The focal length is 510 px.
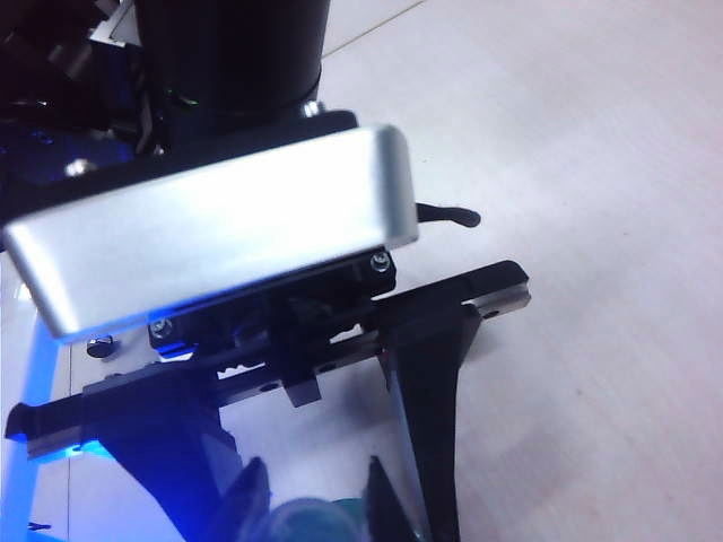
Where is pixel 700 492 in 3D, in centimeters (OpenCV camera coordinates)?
(11.2, 7.5, 17.3)

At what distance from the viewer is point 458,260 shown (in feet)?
0.84

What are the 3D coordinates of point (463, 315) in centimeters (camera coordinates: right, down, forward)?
(2.7, 1.3, 14.2)

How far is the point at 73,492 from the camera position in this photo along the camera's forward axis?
255 millimetres

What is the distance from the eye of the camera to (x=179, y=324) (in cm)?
14.3

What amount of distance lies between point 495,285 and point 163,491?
0.10 m

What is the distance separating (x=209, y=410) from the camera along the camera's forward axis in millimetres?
142

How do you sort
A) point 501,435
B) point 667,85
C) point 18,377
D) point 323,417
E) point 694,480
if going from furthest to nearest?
point 18,377
point 667,85
point 323,417
point 501,435
point 694,480

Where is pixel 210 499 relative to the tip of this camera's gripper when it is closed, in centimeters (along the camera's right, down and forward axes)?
(-3.0, 2.0, 3.2)

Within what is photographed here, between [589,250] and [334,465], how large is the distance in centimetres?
14.9

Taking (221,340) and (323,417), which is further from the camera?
(323,417)

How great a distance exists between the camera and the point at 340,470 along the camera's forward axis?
0.22 meters

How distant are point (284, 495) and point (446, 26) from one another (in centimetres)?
32.3

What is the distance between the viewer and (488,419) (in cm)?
20.9

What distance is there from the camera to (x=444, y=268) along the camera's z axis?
256 millimetres

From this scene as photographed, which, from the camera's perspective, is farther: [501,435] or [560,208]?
[560,208]

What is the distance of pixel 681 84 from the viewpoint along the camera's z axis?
0.888 ft

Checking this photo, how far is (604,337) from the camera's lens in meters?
0.21

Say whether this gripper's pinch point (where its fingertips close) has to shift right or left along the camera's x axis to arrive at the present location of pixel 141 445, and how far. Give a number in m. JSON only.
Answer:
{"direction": "left", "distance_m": 0.046}

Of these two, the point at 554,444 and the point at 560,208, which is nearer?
the point at 554,444

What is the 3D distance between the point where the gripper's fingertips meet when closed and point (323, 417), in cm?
14.1

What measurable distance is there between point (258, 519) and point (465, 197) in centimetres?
21.9

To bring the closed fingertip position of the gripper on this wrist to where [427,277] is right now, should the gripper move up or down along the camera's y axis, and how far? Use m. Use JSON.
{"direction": "up", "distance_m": 0.033}

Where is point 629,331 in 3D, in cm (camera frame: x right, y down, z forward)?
(10.6, 2.5, 21.0)

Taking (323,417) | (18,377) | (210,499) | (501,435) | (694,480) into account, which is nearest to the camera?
(210,499)

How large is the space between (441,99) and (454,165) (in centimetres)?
6.0

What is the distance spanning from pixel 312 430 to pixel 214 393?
9.8cm
